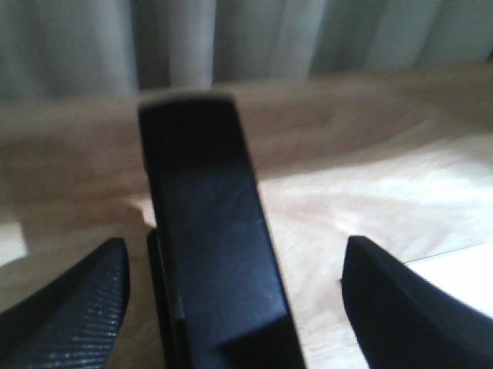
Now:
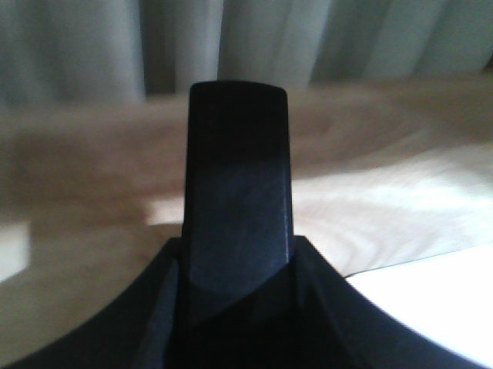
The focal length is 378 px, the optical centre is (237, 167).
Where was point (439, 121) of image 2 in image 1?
[446, 110]
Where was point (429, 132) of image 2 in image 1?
[436, 122]
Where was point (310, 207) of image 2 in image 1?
[311, 202]
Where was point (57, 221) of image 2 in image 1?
[41, 223]
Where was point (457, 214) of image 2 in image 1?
[469, 207]
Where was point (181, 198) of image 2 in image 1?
hidden
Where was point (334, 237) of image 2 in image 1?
[339, 234]
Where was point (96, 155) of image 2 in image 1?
[84, 152]
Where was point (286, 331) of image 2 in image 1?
on the gripper
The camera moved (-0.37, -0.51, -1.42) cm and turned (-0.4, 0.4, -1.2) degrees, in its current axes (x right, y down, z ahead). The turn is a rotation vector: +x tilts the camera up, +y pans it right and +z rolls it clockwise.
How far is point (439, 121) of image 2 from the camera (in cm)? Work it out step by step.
In image 1: (446, 110)
Lens distortion: small
Without the rotation = (446, 110) rotated by (0.4, -0.4, 1.2) degrees = (444, 112)
Parallax in y = 112 - 121 = -9 px, too small to triangulate
Depth by eye ~ 31.1 cm
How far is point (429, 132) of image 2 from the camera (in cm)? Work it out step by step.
In image 1: (436, 122)
Lens distortion: small
Without the rotation = (436, 122) rotated by (0.4, -0.4, 1.2) degrees = (434, 124)
Parallax in y = 124 - 132 = -8 px, too small to triangulate
Depth by eye ~ 29.9 cm
